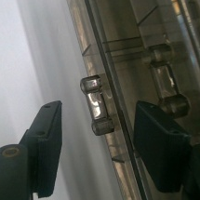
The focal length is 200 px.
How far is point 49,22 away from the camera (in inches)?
6.84

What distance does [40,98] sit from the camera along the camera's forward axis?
159 millimetres

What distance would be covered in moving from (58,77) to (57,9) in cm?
6.3

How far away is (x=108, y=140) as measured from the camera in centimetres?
17.4

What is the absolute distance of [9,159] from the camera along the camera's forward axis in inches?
2.42

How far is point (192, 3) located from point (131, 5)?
0.124 ft

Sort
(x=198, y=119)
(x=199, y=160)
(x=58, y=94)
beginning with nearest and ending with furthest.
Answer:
(x=199, y=160) → (x=198, y=119) → (x=58, y=94)

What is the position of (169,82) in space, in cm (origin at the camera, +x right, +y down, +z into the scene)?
(3.2, -0.8, 9.9)

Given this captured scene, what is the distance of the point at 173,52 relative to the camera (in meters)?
0.098

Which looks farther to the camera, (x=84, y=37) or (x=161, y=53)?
(x=84, y=37)

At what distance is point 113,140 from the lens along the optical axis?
0.173 metres

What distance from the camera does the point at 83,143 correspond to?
165 mm

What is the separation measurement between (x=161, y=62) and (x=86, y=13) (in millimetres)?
98

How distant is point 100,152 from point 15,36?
0.389 feet

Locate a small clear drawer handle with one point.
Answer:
[96, 104]

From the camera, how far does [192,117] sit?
0.319 ft

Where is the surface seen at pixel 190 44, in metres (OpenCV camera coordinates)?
(0.038, -0.024, 0.091)

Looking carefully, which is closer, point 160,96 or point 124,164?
point 160,96
